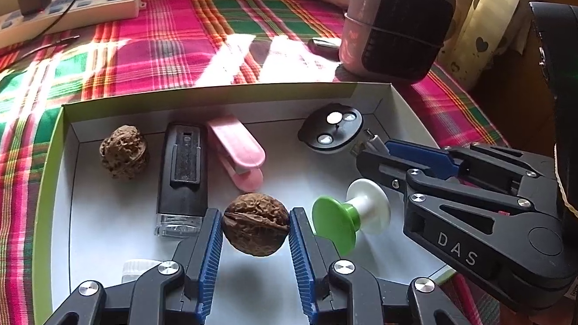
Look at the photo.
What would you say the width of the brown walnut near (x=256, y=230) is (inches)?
1.1 inches.
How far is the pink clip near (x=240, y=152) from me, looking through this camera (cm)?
14.3 centimeters.
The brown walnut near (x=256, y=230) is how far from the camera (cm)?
10.9 centimeters.
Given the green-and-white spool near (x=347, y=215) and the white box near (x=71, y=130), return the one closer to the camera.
The green-and-white spool.
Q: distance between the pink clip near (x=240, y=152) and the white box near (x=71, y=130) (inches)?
4.3 inches.
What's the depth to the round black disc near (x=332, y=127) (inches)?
7.0 inches.
